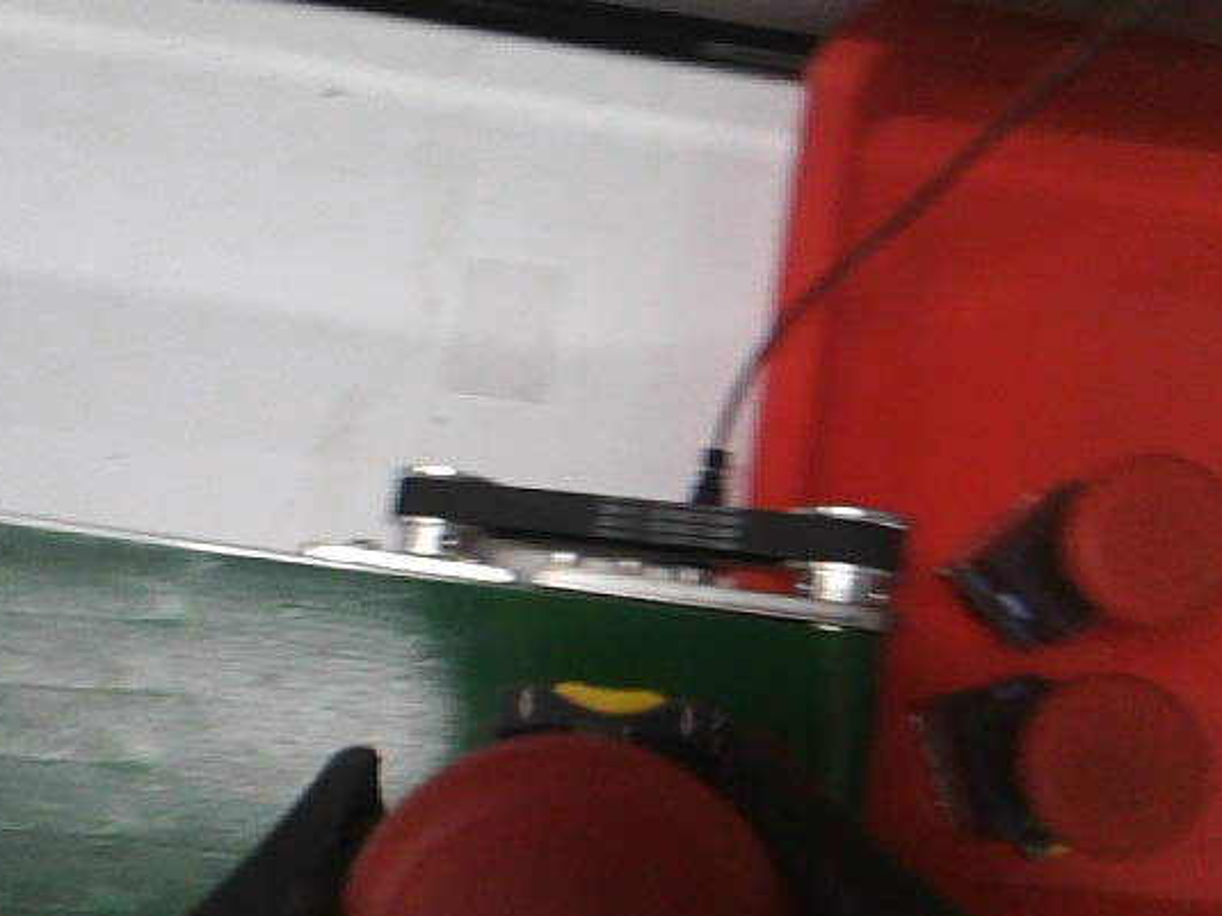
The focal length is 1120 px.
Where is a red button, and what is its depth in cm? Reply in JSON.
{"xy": [1111, 752], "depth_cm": 22.9}
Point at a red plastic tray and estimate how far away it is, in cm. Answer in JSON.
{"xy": [1076, 318], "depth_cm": 32.4}
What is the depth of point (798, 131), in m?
0.305
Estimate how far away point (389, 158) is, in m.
0.330
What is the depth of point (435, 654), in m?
0.234
